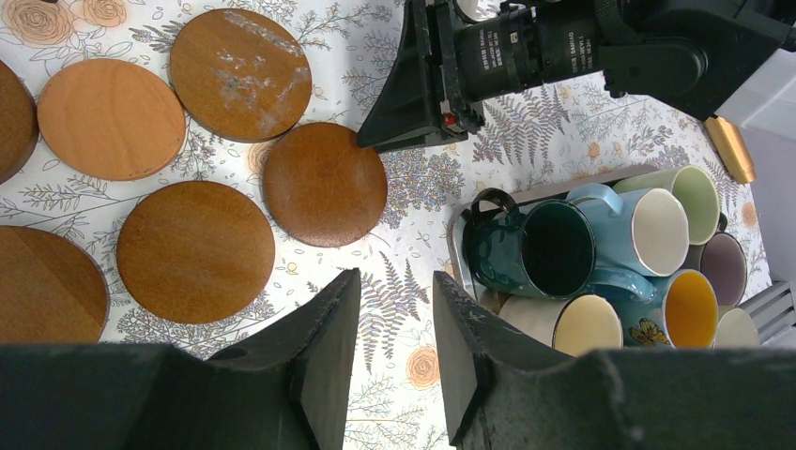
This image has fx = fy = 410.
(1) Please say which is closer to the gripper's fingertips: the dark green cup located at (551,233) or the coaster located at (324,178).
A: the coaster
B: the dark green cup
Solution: A
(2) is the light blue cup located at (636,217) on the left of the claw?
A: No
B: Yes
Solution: A
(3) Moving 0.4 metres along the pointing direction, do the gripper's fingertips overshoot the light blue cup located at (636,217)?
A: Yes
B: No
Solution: A
